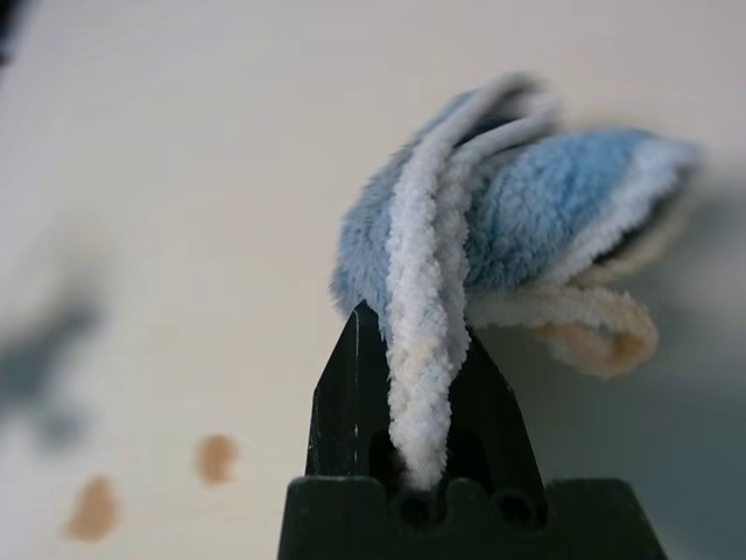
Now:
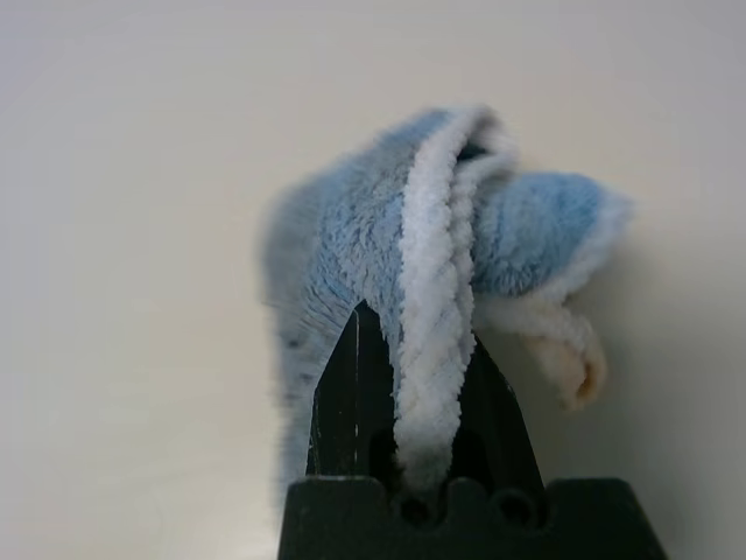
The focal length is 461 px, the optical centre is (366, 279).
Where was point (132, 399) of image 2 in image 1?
[244, 399]
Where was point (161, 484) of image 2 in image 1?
[266, 470]
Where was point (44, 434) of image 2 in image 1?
[192, 424]
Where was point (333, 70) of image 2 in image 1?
[385, 72]
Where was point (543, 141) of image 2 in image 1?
[599, 114]
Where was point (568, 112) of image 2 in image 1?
[631, 72]
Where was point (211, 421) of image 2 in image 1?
[298, 420]
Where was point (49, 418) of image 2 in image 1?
[194, 412]
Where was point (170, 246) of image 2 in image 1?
[263, 267]
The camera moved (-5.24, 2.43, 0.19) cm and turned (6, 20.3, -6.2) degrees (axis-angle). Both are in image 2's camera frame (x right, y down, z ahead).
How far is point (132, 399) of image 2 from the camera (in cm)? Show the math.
Same point in image 1: (244, 399)
Lens distortion: small
Without the rotation = (244, 399) rotated by (-6, -20.3, 6.2) degrees = (13, 454)
Disparity in x = 13 - 132 = -119 px
Pixels from centre = 13 - 366 = -353 px
Depth = (focal length · move right - pixels from centre · move ahead) / disparity = (461 · (-5.24) - (-353) · 0.19) / (-119) = (-2415.64 - (-67.07)) / (-119) = -2348.57 / (-119) = 19.7 cm
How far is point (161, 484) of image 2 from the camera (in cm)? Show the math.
Same point in image 1: (266, 470)
Lens distortion: small
Without the rotation = (266, 470) rotated by (-6, -20.3, 6.2) degrees = (30, 545)
Disparity in x = 30 - 161 = -131 px
Pixels from centre = 30 - 366 = -336 px
Depth = (focal length · move right - pixels from centre · move ahead) / disparity = (461 · (-5.24) - (-336) · 0.19) / (-131) = (-2415.64 - (-63.84)) / (-131) = -2351.8 / (-131) = 18.0 cm
